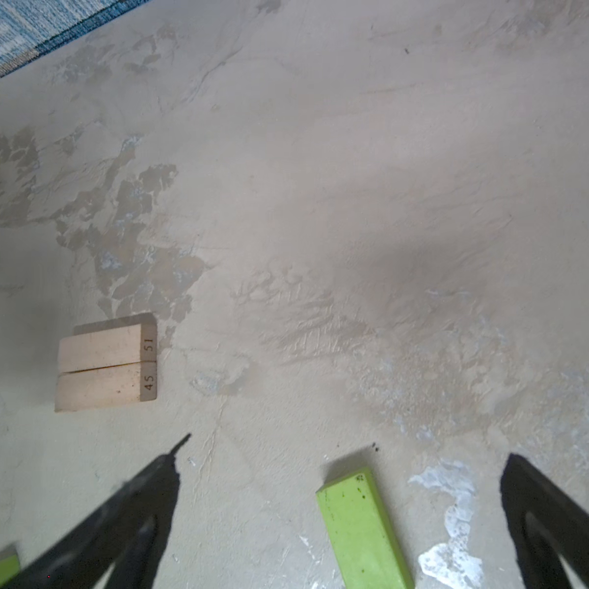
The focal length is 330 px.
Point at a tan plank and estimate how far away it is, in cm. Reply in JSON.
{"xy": [118, 346], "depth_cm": 23.3}
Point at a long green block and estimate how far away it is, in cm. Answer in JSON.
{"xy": [10, 565], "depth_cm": 23.3}
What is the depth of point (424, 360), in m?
0.192
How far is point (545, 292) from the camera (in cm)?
18.3
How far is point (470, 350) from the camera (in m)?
0.187
